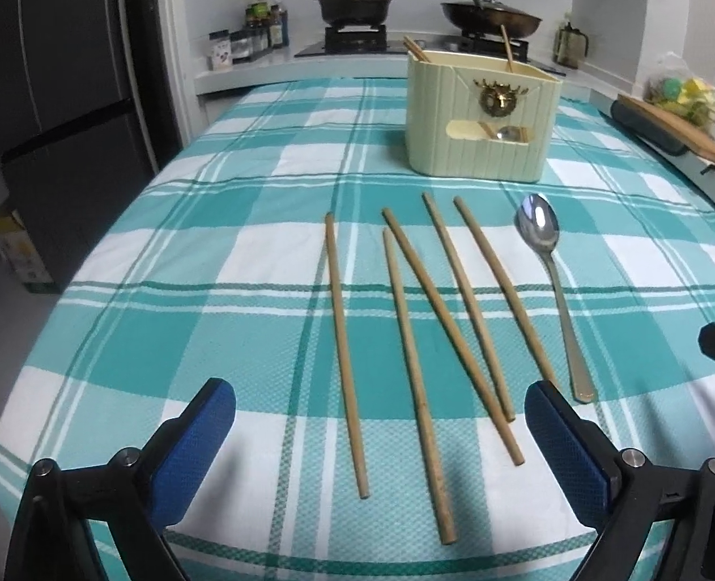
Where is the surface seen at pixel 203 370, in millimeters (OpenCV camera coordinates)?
(-95, 49, 196)

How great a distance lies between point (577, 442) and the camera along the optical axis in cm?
7.2

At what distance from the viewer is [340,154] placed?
40.1 centimetres

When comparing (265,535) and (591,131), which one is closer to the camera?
(265,535)

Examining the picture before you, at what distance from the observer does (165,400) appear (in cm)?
17.9

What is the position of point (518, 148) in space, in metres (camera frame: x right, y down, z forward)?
(0.170, -0.152, 0.323)

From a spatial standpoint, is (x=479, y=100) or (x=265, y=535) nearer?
(x=265, y=535)

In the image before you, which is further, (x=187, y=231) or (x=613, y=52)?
(x=613, y=52)

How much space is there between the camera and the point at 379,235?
283 mm

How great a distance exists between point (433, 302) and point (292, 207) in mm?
169

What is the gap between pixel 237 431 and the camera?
168mm

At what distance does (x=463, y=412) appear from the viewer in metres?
0.172

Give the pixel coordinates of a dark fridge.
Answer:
(69,77)

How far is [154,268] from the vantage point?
266 mm

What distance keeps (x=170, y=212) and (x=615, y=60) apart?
129.6 cm

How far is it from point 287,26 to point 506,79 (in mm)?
1149

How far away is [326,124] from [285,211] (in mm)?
249

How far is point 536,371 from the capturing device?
0.185 metres
